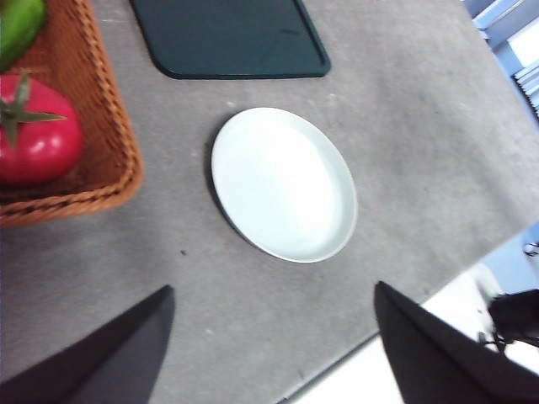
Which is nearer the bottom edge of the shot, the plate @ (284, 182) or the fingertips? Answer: The fingertips
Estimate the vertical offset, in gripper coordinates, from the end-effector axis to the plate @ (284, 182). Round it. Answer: 6 centimetres down
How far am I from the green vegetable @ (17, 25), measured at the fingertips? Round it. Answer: Approximately 33 centimetres
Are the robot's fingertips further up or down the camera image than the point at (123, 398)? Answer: Up
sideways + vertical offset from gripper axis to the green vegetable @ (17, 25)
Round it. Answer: 21 centimetres to the left, 10 centimetres up
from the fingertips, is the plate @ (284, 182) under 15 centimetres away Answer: No
